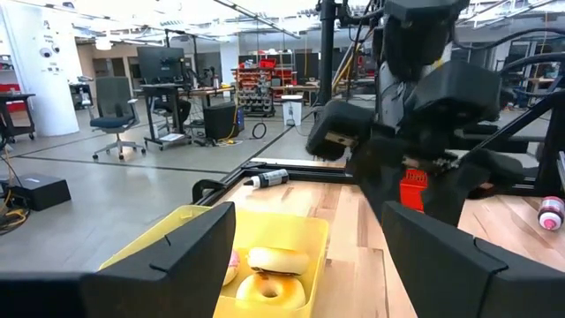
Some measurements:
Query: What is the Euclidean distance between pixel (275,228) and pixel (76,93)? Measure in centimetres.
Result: 681.4 cm or so.
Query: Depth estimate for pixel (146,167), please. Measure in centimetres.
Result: Close to 363.8 cm.
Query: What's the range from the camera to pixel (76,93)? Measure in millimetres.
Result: Approximately 5651 mm.
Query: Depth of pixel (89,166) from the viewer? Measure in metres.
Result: The depth is 3.713 m.
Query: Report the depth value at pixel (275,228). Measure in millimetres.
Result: Its depth is about 461 mm.
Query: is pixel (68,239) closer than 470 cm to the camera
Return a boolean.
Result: True
